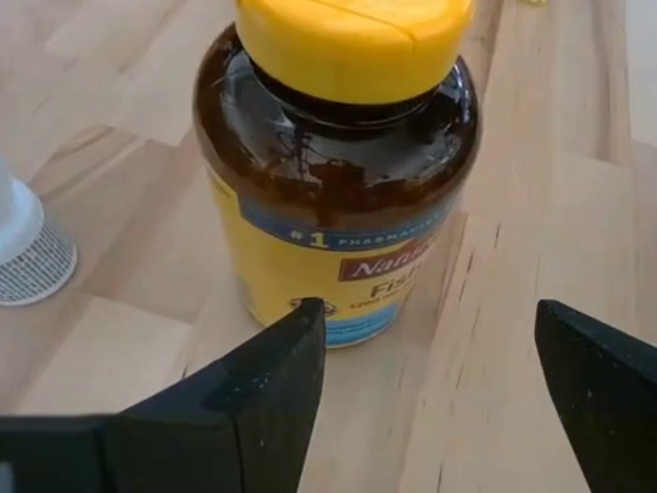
If I want the fingers aimed exactly at the yellow cap near column 354, row 38, how do I shift them without going forward?
Answer: 1.7 centimetres left and 5.9 centimetres up
If I want the fingers aimed exactly at the dark amber bottle near column 341, row 155, how do I shift them without going forward?
Answer: 2.2 centimetres left and 3.7 centimetres up
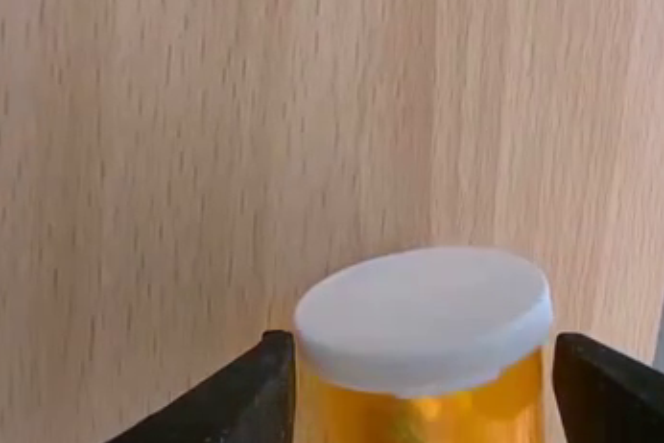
If I want the fingers aimed exactly at the small orange bottle near column 425, row 323, how do I shift them without going forward?
Answer: 0.2 centimetres left and 0.5 centimetres up
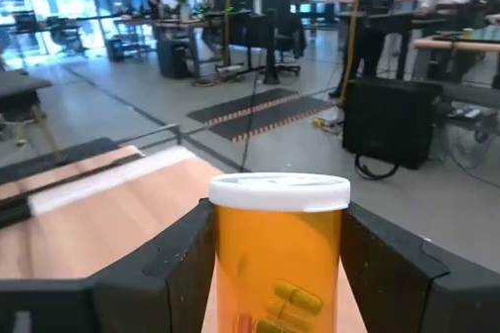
If I want the fingers aimed exactly at the white cap near column 270, row 192, how do I shift them without going forward?
Answer: 0.5 centimetres left and 1.6 centimetres up
